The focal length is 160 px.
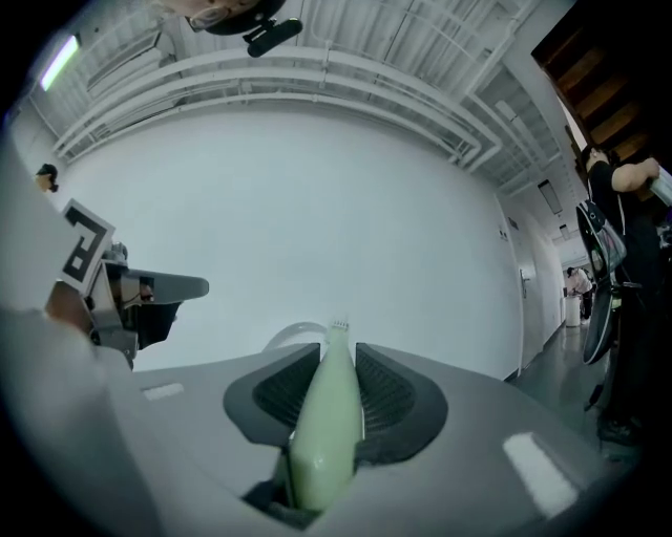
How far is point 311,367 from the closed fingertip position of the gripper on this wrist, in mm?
23

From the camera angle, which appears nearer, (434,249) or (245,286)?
(245,286)

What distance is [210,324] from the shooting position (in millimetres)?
509

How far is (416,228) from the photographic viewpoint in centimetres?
87.8

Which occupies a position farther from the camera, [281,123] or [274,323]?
[281,123]

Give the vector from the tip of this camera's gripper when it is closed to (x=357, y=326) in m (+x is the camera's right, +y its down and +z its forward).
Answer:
(0.090, 0.211, 0.543)

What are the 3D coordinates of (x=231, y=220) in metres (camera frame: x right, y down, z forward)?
(-0.495, -0.208, 0.639)

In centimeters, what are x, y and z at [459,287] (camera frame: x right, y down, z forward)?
(76.3, 14.2, 84.7)

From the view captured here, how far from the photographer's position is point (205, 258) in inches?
22.35

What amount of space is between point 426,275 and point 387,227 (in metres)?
0.344

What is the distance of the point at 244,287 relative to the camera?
58.3cm

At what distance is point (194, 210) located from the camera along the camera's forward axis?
60.3cm

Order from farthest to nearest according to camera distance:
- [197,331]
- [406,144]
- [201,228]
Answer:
[406,144], [201,228], [197,331]

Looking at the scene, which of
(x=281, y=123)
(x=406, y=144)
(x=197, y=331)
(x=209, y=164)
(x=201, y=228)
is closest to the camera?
(x=197, y=331)

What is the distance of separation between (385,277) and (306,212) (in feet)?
1.640

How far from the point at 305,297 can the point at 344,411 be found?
58.6cm

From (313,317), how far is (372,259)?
0.381 m

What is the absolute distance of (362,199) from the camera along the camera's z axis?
839 mm

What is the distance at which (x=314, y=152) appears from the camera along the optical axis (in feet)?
2.838

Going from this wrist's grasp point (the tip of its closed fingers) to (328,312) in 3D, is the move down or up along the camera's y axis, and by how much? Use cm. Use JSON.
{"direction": "down", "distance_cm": 14.1}

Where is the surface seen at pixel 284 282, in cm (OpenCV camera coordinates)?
(-22.3, 7.1, 62.9)

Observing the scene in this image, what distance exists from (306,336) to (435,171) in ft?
5.106

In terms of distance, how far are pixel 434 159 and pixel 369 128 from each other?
0.670 metres

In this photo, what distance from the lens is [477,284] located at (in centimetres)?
90.1

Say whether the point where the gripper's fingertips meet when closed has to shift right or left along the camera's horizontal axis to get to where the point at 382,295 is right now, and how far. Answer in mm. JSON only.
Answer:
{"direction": "right", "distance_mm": 216}

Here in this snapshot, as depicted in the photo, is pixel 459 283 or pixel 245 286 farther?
pixel 459 283

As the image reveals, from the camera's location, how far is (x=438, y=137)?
3.520ft
